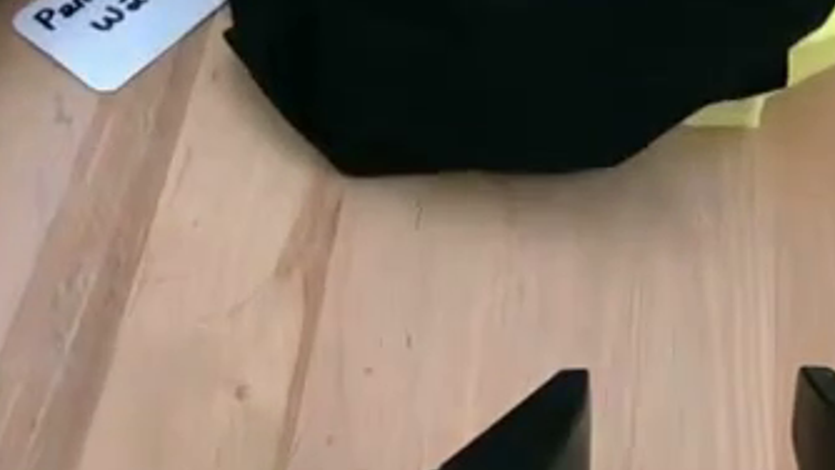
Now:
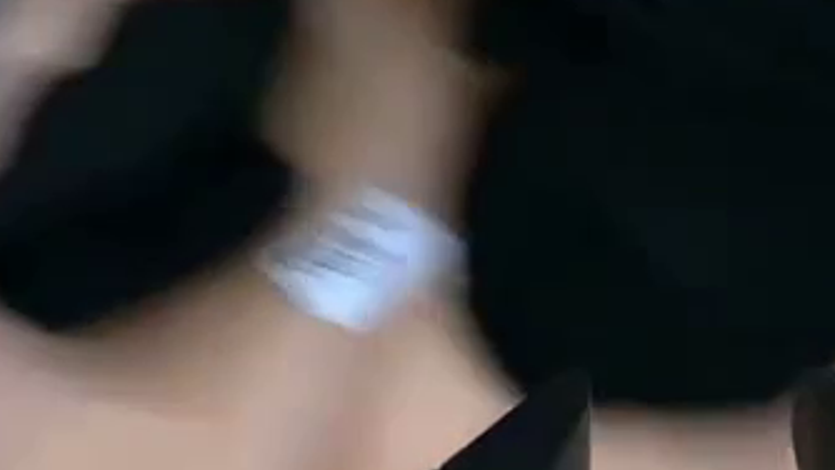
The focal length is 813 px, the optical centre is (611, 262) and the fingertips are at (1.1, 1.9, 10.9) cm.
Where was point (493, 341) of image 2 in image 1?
[276, 99]
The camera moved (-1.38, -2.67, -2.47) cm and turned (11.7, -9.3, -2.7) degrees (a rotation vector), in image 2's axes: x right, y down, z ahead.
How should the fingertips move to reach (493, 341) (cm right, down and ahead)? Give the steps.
Same point in image 1: (276, 99)
Lens distortion: small
Without the rotation = (276, 99) rotated by (-11.7, 9.3, 2.7) degrees = (431, 260)
Shift in y = 260 − 341 = -81 px
Pixels from centre = 260 − 262 = -2 px
Depth = (focal length × move down − pixels from centre × move ahead) / shift = (813 × (-2.67) − (-2) × (-2.47)) / (-81) = (-2170.71 − 4.94) / (-81) = -2175.65 / (-81) = 26.9 cm
Right of the camera = (x − centre x) × depth / focal length = (493 − 611) × 26.9 / 813 = -3.9 cm
Down from the camera = (y − centre y) × depth / focal length = (341 − 262) × 26.9 / 813 = 2.6 cm
Offset = (right, down, depth) − fingertips = (-3.9, 2.6, 26.9) − (1.1, 1.9, 10.9) = (-5.0, 0.7, 16.0) cm
Is that point where the fingertips would close? no
